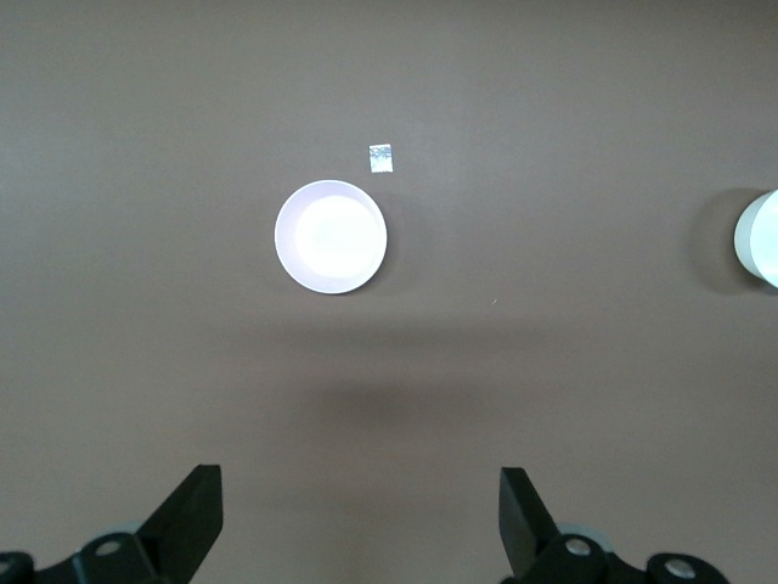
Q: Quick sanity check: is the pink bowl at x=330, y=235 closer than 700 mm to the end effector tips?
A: yep
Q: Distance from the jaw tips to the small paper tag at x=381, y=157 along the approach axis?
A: around 15.0 in
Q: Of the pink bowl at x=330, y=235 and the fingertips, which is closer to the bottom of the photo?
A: the fingertips
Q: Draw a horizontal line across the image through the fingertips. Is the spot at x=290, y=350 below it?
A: nope
